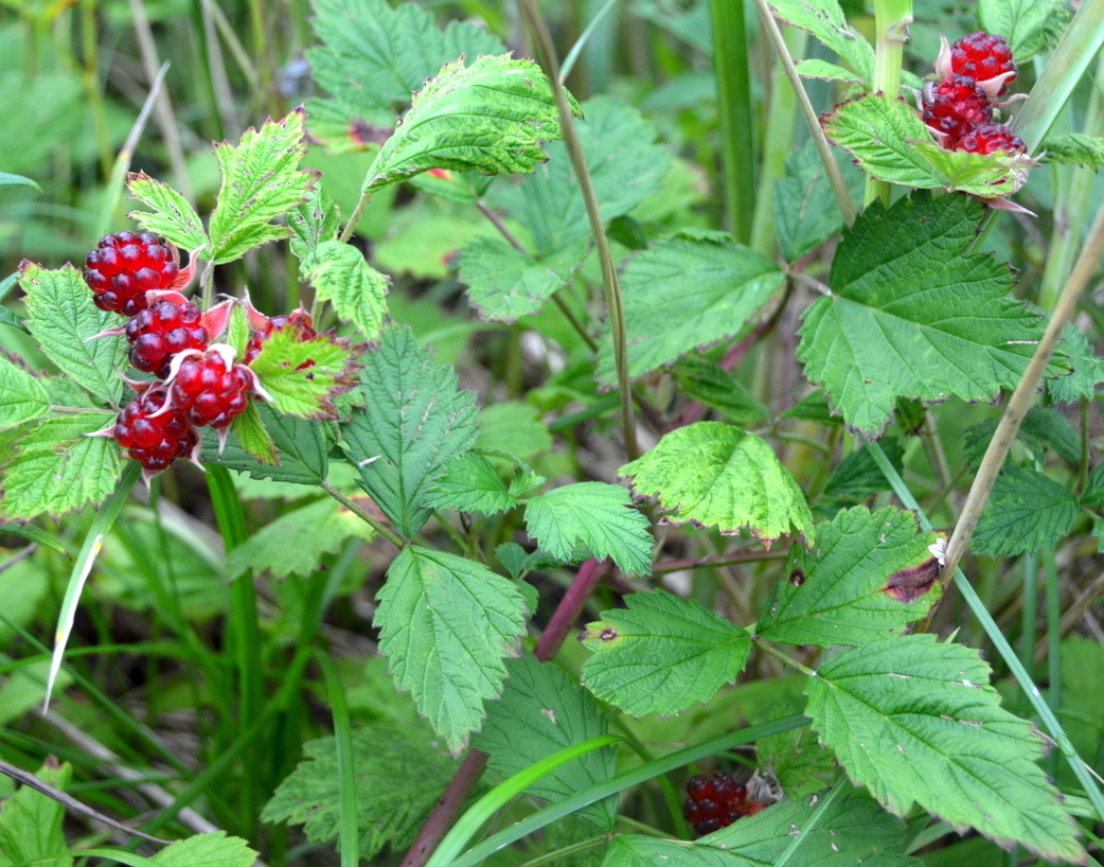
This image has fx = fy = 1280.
gripper aperture needed for the ripe red raspberry at (x=129, y=270)? About 1.2 centimeters across.
Give me the depth of the ripe red raspberry at (x=129, y=270). Depth: 16.9 centimeters.
the depth at the berry cluster at (x=173, y=349)? The camera is 16.3 centimeters from the berry cluster at (x=173, y=349).
I'm wondering whether the berry cluster at (x=173, y=349) is less wide than 4 centimeters. True or false? true
please estimate depth for the green leaf at (x=776, y=837) I'd estimate 18.4 centimeters.
